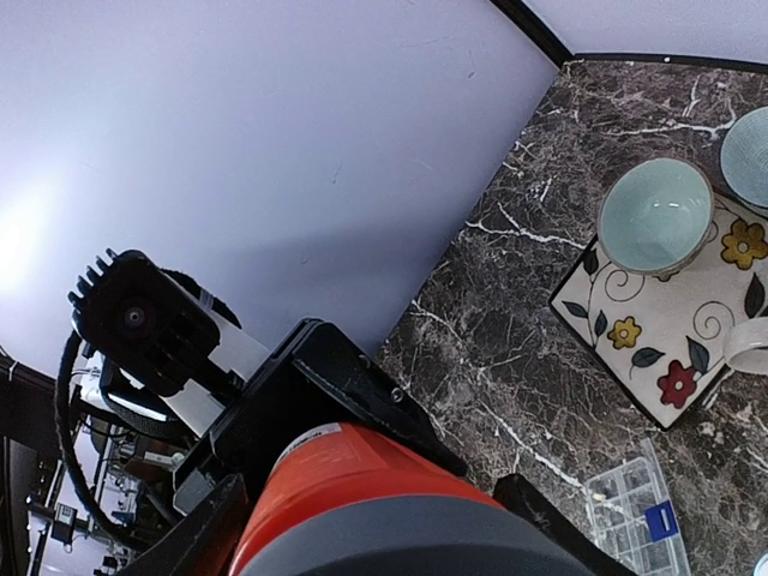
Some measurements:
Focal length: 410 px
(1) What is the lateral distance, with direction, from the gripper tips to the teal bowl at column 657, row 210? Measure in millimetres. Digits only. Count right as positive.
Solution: 272
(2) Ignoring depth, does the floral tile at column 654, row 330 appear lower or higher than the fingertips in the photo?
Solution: higher
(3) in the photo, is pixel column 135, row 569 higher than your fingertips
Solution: no
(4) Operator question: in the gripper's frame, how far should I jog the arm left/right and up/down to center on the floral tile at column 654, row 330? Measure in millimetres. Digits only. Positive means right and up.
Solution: [262, -86]
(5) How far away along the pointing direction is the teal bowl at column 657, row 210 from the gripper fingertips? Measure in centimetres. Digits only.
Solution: 26.6
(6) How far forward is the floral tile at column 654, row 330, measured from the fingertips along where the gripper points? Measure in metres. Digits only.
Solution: 0.212
